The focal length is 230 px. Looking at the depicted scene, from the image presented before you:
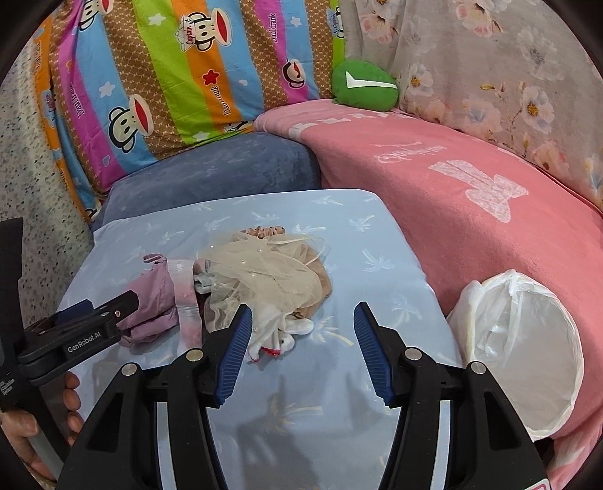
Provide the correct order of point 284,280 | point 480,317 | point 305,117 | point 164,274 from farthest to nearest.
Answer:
1. point 305,117
2. point 480,317
3. point 164,274
4. point 284,280

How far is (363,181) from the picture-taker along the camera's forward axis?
0.528 metres

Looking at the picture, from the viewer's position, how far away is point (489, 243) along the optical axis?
293mm

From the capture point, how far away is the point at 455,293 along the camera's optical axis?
0.374 m

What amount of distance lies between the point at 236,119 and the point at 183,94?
270 mm

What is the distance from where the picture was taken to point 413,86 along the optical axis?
2.629 feet

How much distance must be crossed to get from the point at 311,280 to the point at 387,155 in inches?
15.56

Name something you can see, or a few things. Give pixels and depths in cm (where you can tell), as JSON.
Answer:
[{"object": "white-lined bin", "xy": [527, 351]}, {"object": "pink blanket", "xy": [471, 196], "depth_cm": 33.8}]

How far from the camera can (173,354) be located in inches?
8.59

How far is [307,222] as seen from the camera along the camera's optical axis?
380mm

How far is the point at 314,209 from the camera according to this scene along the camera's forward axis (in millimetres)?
409

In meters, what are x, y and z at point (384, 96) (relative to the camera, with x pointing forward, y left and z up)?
(0.921, -0.404, 0.781)

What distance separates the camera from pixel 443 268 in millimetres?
395

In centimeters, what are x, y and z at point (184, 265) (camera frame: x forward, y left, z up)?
(23.2, 13.0, -1.3)

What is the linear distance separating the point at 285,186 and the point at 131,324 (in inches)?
24.37

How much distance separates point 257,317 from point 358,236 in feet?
0.712

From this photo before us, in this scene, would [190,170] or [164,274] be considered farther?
[190,170]

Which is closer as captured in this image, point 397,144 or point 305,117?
point 397,144
